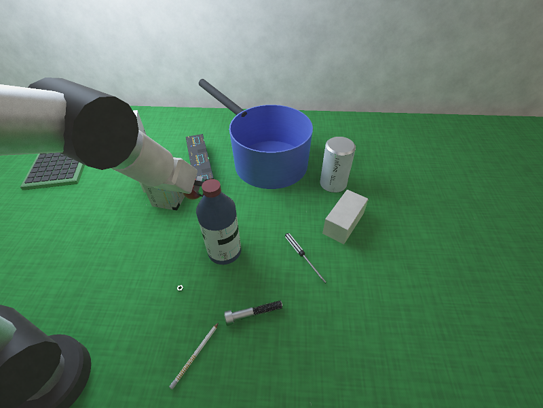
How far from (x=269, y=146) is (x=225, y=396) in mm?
608

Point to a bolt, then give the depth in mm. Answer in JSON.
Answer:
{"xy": [250, 312], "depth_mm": 528}

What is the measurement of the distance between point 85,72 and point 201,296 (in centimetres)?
85.6

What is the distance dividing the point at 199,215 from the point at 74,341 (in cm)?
27.5

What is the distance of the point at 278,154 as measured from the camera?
0.676 m

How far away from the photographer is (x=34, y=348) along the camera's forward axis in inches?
14.58

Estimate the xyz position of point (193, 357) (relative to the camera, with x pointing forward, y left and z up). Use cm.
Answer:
(49.2, 12.5, -24.5)

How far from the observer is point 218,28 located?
33.90 inches

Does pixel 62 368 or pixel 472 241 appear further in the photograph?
pixel 472 241

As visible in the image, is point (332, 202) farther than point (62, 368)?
Yes

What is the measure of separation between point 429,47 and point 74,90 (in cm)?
90.1

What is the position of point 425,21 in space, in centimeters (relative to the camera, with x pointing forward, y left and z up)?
(81.9, -41.0, 48.6)

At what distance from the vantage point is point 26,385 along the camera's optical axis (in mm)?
379

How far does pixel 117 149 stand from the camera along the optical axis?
15.12 inches

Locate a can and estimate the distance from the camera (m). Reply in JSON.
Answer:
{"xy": [336, 164], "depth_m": 0.677}

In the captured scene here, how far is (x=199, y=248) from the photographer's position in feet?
2.100

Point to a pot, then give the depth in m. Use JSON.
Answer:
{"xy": [267, 137], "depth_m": 0.872}

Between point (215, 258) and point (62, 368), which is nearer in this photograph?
point (62, 368)

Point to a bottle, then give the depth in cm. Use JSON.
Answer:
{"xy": [218, 224], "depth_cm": 52.0}

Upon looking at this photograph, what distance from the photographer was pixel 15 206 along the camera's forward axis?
723 millimetres

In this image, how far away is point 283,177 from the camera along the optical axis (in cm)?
73.3
